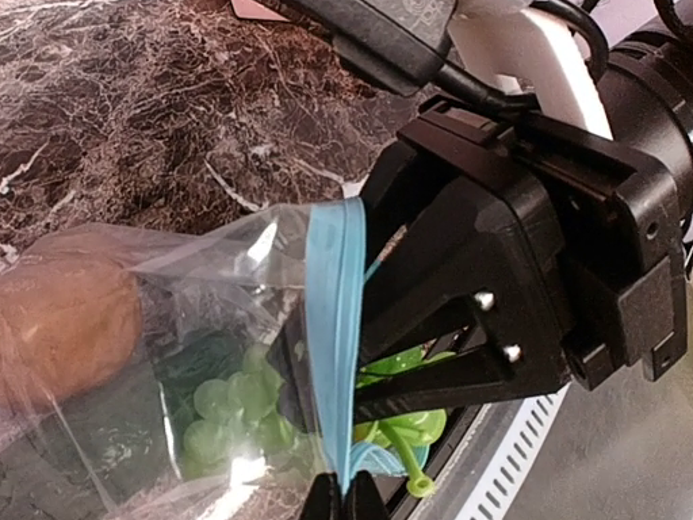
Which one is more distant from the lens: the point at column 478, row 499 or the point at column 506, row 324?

The point at column 478, row 499

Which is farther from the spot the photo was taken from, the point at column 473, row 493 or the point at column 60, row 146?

The point at column 473, row 493

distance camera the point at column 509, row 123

11.2 cm

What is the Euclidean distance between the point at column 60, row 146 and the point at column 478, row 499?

33.7 cm

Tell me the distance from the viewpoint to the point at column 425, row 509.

25.4 cm

